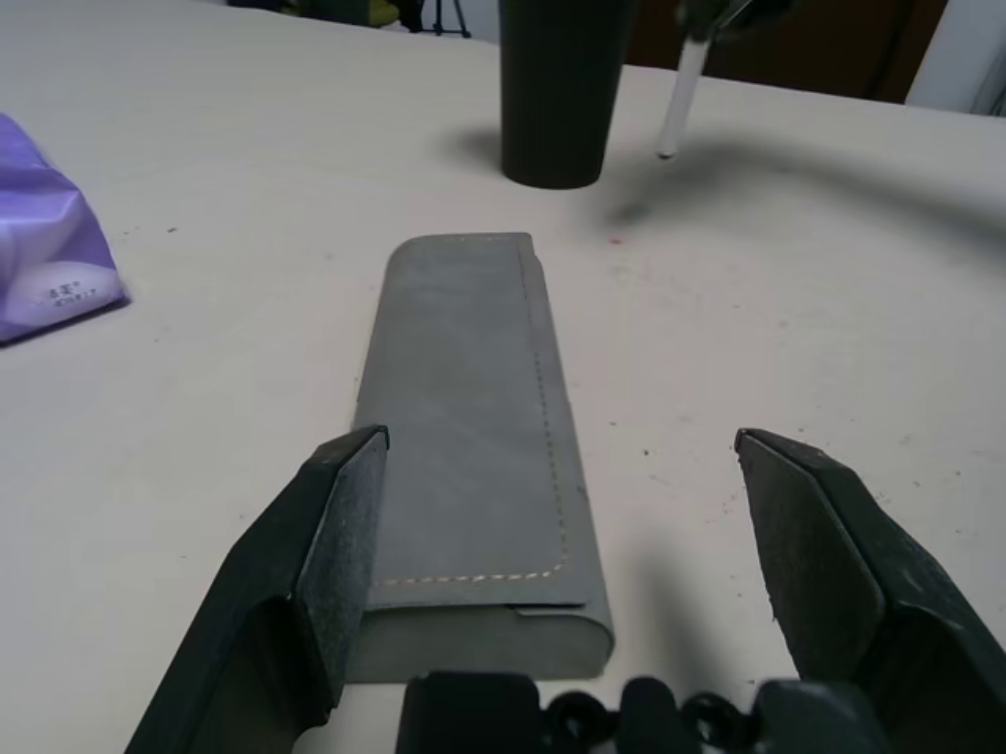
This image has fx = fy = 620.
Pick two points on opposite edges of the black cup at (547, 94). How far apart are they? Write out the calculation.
True size ≈ 6.0 cm
Edge pixels: (502, 94), (615, 94)
Size in the image = 615 - 502 = 113 px
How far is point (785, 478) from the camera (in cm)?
9.8
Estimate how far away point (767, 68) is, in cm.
171.2
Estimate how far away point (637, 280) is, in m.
0.265
